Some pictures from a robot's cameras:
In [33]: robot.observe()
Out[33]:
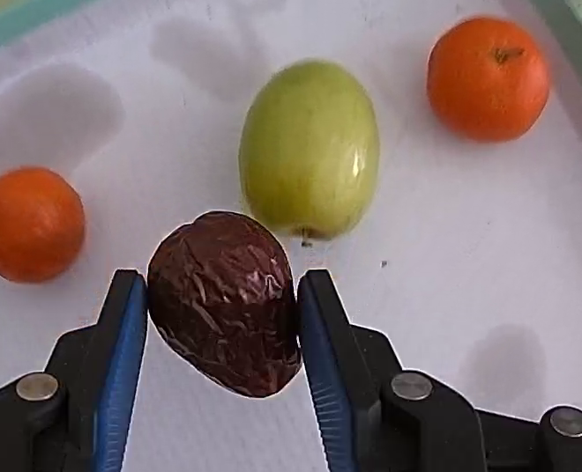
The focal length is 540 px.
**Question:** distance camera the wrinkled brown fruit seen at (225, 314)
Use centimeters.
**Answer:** About 11.4 cm

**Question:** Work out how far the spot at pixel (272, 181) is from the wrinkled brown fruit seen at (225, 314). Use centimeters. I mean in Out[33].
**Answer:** About 3.9 cm

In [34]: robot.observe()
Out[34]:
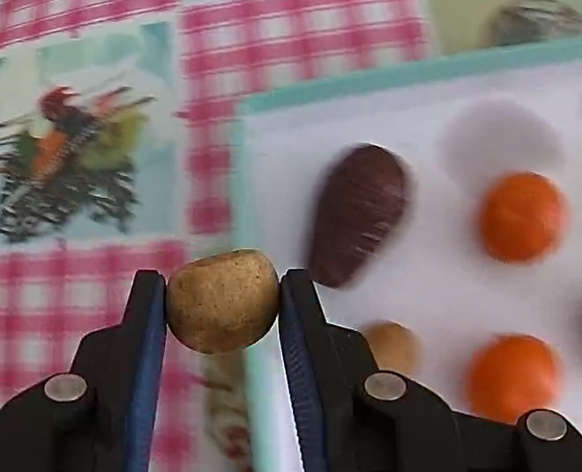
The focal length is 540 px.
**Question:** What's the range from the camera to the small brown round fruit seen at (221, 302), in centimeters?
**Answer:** About 11.4 cm

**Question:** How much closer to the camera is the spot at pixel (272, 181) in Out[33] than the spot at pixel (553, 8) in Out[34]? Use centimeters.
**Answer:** 10.8 cm

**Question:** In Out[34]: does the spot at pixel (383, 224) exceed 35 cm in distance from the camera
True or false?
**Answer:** False

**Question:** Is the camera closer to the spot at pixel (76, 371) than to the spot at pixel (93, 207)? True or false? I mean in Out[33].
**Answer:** True

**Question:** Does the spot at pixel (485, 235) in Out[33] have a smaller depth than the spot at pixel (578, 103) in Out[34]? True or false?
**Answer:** True

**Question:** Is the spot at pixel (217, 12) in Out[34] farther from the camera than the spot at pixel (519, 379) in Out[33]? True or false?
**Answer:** True

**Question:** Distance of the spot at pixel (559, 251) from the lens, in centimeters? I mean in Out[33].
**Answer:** About 16.6 cm

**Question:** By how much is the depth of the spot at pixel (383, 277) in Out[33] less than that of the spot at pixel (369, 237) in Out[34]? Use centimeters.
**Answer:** 3.3 cm

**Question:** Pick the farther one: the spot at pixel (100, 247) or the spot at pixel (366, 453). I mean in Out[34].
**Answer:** The spot at pixel (100, 247)

